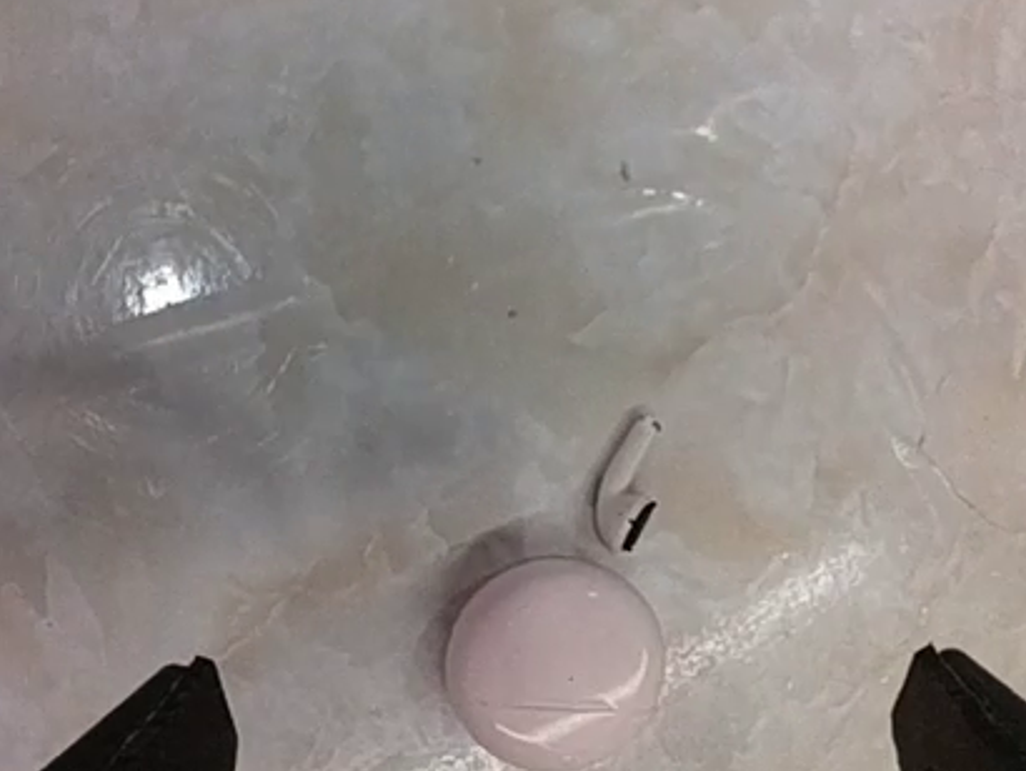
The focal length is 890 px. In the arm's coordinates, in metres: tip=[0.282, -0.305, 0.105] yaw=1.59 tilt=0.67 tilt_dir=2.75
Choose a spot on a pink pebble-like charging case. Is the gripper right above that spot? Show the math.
Pink pebble-like charging case: at (556, 649)
Going straight down, the gripper lands at: (425, 570)
Error right in the image: about 0.027 m
Error up in the image: about -0.018 m
Image right, in the arm's axes = (cos(yaw), sin(yaw)) = (cos(1.59), sin(1.59)) = (-0.019, 1.000)
Image up, in the arm's axes = (-sin(yaw), cos(yaw)) = (-1.000, -0.019)
Move = error right * image right + error up * image up = 0.027 * (-0.019, 1.000) + (-0.018) * (-1.000, -0.019) = (0.017, 0.027) m
Goal = tip + move = (0.282, -0.305) + (0.017, 0.027) = (0.299, -0.278) m
Distance to move = sqrt(0.017^2 + 0.027^2) = 0.032 m
Lined up (within 0.02 m)? 0.032 >= 0.02, so no
